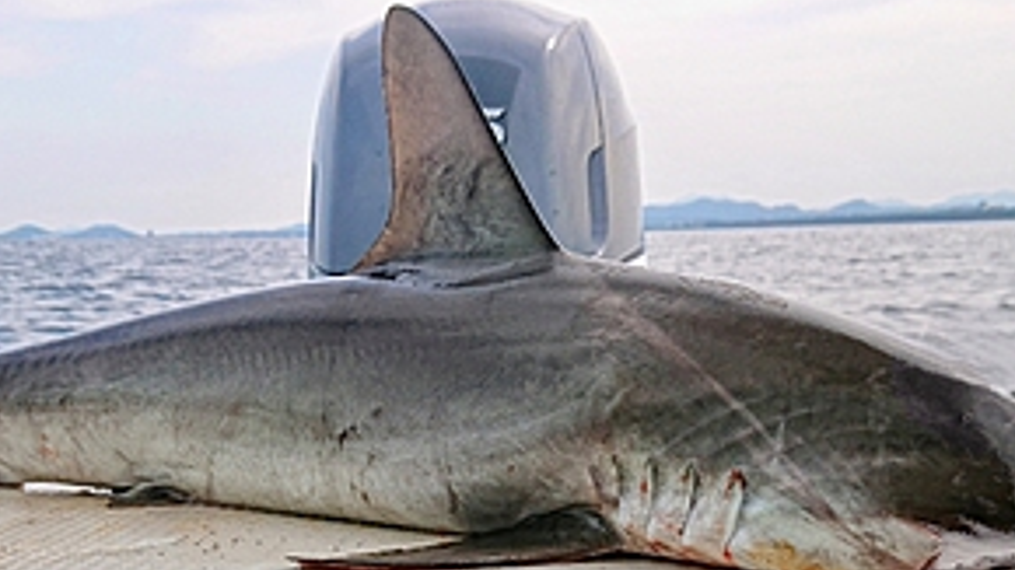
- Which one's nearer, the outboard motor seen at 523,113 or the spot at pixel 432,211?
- the spot at pixel 432,211
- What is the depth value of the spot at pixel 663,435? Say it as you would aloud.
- one hundred forty-eight centimetres
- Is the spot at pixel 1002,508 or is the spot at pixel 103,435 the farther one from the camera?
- the spot at pixel 103,435
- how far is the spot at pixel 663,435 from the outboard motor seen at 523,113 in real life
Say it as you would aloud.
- one hundred fifty-seven centimetres
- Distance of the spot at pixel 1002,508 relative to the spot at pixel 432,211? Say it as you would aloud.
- fifty-eight centimetres
